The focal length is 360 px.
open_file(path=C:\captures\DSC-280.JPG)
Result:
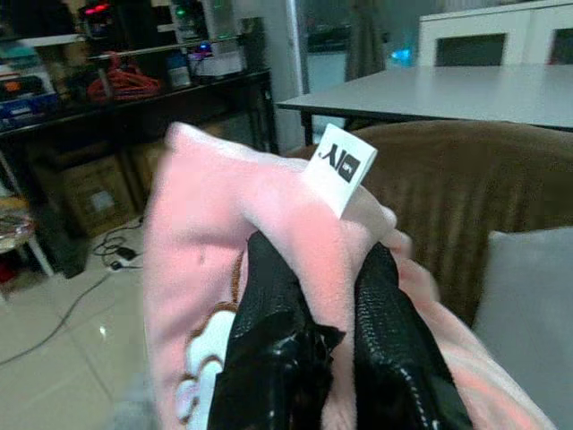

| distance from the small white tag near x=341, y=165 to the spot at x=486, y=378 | 6.4 cm |
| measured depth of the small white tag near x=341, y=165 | 7.1 cm |
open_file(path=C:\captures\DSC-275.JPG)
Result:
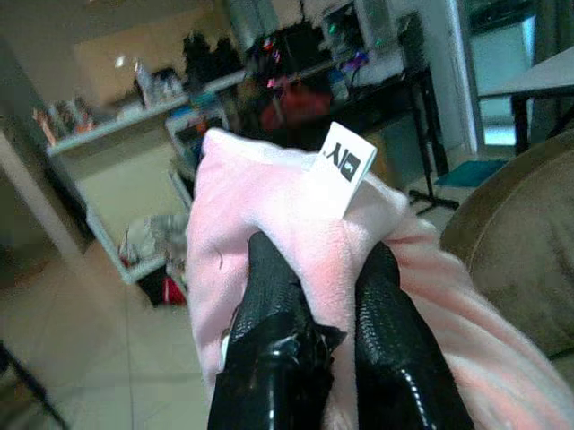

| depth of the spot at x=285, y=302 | 6.2 cm |
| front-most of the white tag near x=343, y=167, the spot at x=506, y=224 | the white tag near x=343, y=167 |
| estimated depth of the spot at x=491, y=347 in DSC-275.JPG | 10.2 cm |
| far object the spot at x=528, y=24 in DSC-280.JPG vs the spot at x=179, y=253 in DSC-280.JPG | the spot at x=528, y=24 in DSC-280.JPG |
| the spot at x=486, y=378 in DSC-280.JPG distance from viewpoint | 8.8 cm |
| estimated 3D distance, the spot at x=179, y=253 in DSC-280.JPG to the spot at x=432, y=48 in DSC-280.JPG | 147.3 cm |
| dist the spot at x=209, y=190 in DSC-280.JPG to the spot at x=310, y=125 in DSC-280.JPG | 101.9 cm |
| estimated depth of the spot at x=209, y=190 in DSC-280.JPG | 11.8 cm |
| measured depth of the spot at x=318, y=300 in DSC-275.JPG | 6.2 cm |
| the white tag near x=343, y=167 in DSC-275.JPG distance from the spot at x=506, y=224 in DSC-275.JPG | 61.9 cm |
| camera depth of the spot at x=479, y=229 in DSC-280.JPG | 59.2 cm |
